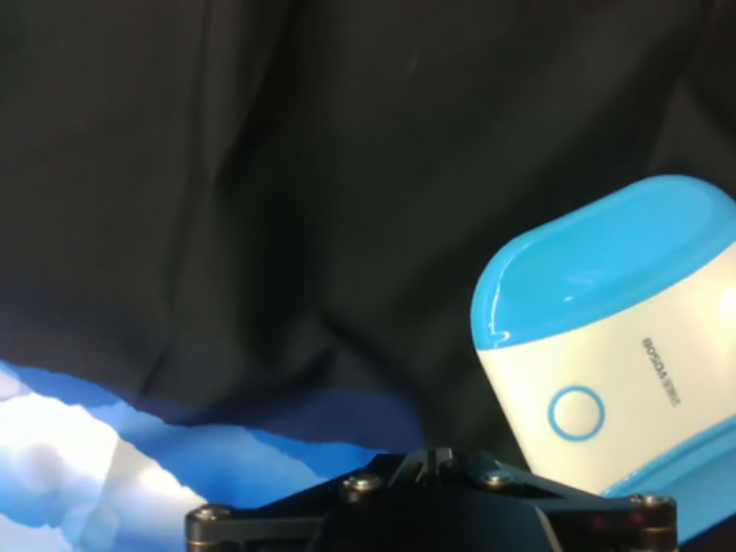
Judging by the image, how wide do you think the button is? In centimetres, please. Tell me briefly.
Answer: 2.5 cm, roughly.
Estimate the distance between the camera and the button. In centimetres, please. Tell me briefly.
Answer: Roughly 32.8 cm.
